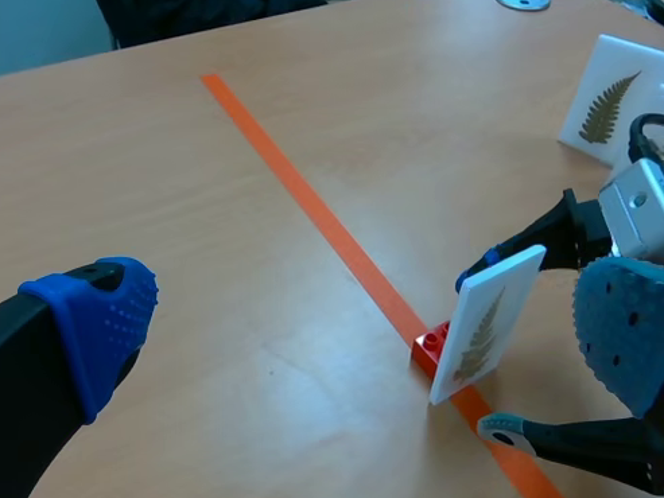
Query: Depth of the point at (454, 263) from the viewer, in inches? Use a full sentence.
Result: The range from the camera to the point at (454, 263) is 16.1 in.
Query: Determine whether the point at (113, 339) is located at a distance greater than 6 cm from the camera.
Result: Yep
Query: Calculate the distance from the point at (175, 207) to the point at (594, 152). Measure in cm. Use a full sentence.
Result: In the real scene, the point at (175, 207) and the point at (594, 152) are separated by 38.8 cm, point to point.
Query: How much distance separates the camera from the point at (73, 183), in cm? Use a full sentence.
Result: The camera is separated from the point at (73, 183) by 44.3 cm.
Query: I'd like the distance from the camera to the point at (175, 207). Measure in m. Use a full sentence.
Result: Looking through the camera, the point at (175, 207) is about 0.431 m away.
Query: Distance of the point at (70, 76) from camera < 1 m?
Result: Yep
